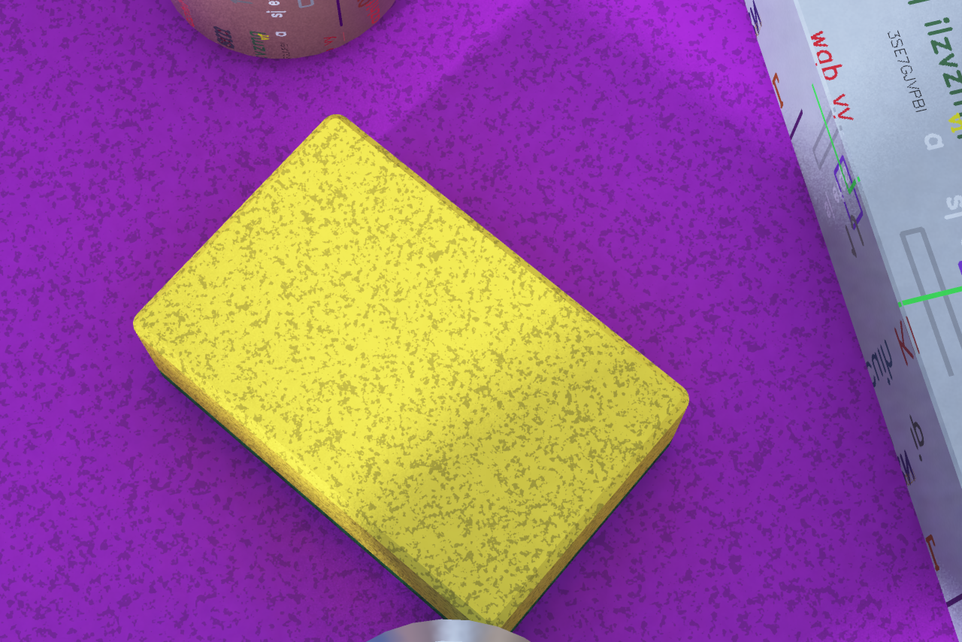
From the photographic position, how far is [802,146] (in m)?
0.440

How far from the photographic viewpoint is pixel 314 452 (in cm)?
38.3

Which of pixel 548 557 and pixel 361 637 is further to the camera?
pixel 361 637

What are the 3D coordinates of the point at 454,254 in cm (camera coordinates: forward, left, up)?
(39.8, 0.6, 1.5)

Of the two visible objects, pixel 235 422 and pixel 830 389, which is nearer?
pixel 235 422

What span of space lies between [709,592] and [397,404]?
0.297 feet

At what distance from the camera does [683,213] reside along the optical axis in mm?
443

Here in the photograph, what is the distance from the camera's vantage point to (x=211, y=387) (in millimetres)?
388

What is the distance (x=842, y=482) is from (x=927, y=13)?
0.375 ft

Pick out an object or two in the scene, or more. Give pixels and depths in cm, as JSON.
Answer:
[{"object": "sponge", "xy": [412, 377], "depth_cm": 38.9}]

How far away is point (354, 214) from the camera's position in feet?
1.314

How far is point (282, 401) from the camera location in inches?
15.22

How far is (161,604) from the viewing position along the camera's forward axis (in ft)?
1.351

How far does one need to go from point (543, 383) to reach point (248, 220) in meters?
0.078

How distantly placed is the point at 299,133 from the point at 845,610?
0.181 m

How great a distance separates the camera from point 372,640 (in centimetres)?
28.0

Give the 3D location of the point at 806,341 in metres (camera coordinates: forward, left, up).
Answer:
(0.433, -0.081, -0.005)
